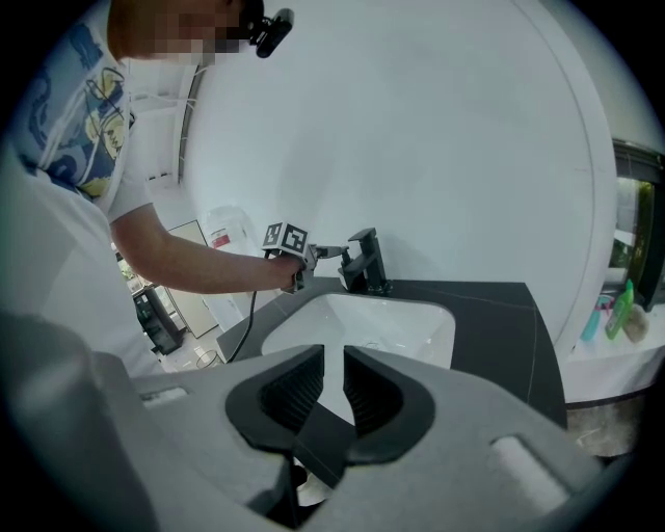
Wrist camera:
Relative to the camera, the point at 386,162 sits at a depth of 35 cm.
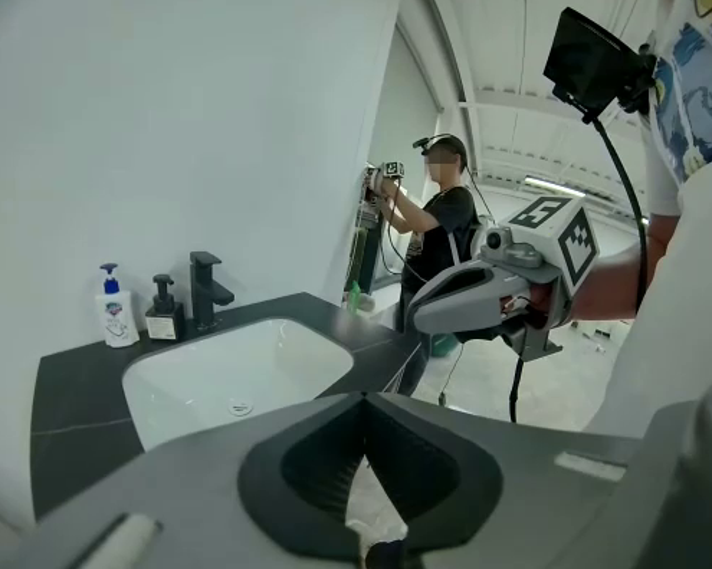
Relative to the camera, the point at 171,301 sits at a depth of 38 cm.
